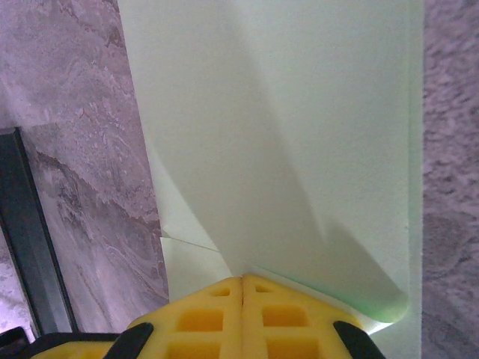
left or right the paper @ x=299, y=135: Right
